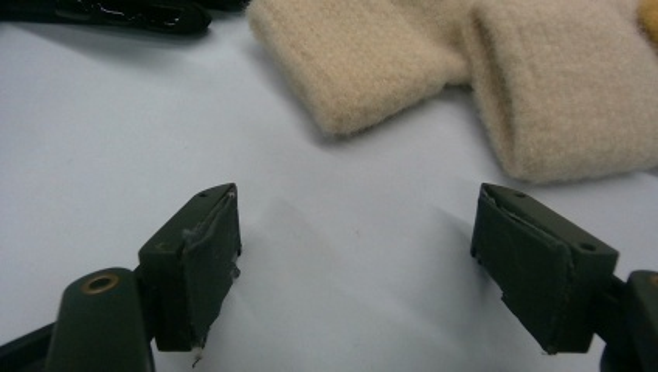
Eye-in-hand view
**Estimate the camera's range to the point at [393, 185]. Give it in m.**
Around 0.119 metres.

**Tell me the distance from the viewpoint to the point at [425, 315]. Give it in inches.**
Looks like 3.8 inches.

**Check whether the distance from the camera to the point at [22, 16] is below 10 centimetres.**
No.

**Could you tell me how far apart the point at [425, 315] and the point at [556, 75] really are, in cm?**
About 8.9 centimetres.

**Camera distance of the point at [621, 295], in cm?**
5.9 centimetres from the camera.

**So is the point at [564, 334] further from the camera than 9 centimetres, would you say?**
No.

